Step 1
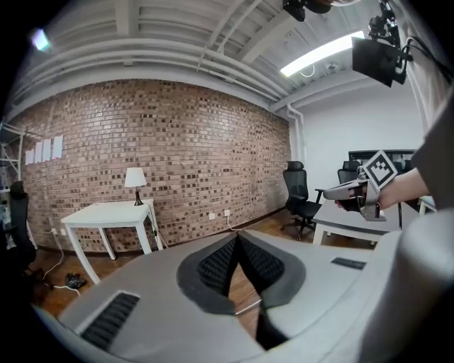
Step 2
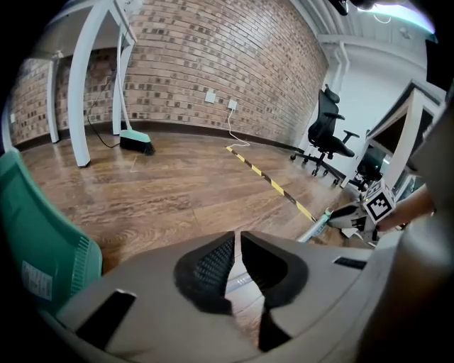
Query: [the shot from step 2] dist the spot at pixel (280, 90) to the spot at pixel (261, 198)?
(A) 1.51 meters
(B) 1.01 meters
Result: A
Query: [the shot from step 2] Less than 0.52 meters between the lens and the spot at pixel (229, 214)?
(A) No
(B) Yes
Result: B
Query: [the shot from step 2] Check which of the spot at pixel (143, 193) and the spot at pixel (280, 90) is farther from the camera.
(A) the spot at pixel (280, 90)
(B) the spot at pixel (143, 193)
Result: A
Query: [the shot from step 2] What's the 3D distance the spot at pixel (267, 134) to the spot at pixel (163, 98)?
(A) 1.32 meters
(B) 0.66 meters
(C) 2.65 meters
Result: A
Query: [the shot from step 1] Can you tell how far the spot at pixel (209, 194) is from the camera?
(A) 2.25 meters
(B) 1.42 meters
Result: B
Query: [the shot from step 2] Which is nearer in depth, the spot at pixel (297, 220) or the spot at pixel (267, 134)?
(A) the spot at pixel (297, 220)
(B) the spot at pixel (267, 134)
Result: A
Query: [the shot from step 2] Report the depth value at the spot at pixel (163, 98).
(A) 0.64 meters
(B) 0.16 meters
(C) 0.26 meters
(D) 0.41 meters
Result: A
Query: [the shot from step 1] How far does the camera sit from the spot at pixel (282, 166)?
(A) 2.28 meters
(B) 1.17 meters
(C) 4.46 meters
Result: A
